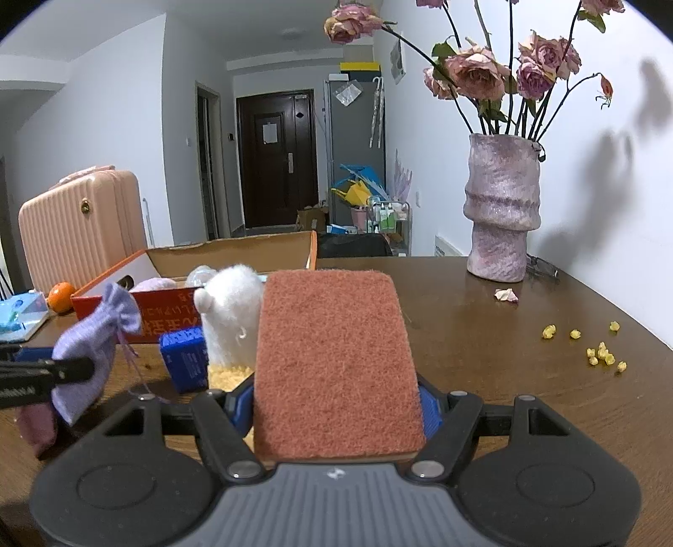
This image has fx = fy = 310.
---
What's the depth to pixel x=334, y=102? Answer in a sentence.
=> From the viewpoint of this photo, pixel x=334, y=102 is 249.2 centimeters away.
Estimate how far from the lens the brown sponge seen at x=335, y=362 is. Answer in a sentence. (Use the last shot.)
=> Seen from the camera, the brown sponge seen at x=335, y=362 lies at a depth of 12.2 centimeters.
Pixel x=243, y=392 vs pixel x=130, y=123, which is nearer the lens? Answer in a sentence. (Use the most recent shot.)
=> For pixel x=243, y=392 versus pixel x=130, y=123, closer to the camera is pixel x=243, y=392.
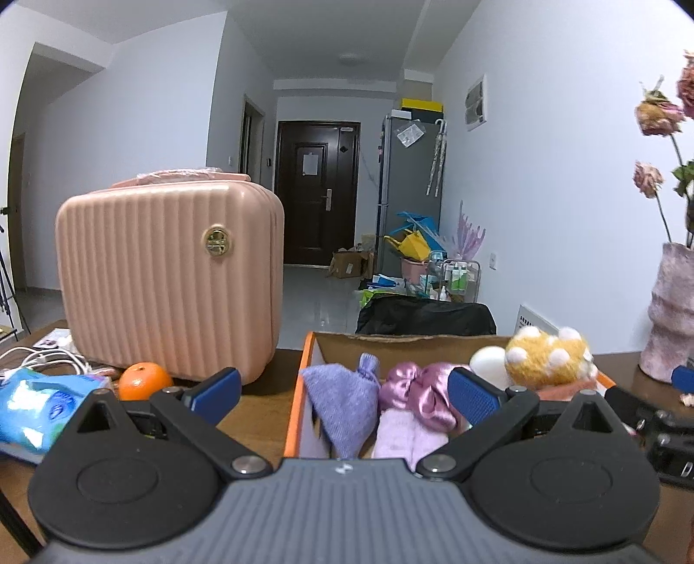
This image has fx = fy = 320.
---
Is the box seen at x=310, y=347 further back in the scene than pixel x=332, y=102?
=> No.
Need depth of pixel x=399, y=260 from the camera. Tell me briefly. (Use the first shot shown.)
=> The photo places pixel x=399, y=260 at a depth of 58.3 centimeters.
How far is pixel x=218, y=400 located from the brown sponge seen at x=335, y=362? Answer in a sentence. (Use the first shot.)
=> distance from pixel x=218, y=400 to the brown sponge seen at x=335, y=362 is roughly 4.7 centimeters
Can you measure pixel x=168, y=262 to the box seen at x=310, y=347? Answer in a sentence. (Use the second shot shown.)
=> The vector from pixel x=168, y=262 to the box seen at x=310, y=347 has a length of 17.6 centimeters.
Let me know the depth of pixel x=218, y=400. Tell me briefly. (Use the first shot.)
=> Measured from the camera, pixel x=218, y=400 is 9.5 centimeters away.
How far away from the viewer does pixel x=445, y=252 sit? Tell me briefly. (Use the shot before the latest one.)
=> Pixel x=445, y=252 is at a depth of 130.2 centimeters.
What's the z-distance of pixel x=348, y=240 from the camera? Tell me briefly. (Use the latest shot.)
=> Pixel x=348, y=240 lies at roughly 469.2 centimeters from the camera.
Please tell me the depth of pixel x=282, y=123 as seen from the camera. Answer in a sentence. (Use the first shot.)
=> The estimated depth of pixel x=282, y=123 from the camera is 408.2 centimeters.
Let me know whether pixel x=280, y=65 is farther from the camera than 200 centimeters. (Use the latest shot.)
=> Yes.
